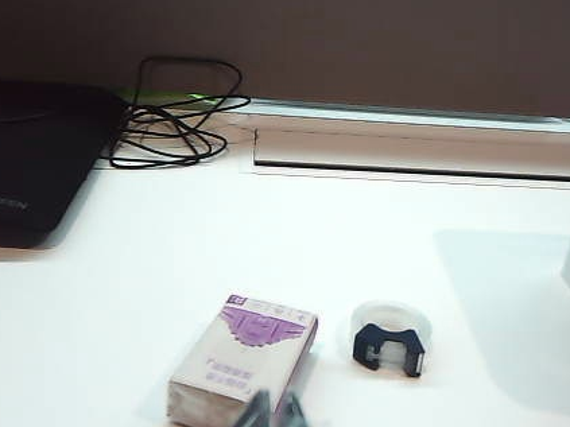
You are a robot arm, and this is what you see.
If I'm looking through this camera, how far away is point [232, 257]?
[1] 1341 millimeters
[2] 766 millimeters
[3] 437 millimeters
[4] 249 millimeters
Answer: [3]
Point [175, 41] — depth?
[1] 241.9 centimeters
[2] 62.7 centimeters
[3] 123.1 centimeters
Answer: [2]
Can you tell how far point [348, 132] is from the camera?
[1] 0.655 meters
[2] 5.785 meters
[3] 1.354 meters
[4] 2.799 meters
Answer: [1]
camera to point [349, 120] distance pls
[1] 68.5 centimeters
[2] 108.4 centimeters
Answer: [1]
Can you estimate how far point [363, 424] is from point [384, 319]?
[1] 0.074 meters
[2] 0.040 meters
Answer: [1]
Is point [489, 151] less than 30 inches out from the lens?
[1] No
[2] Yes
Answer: [2]
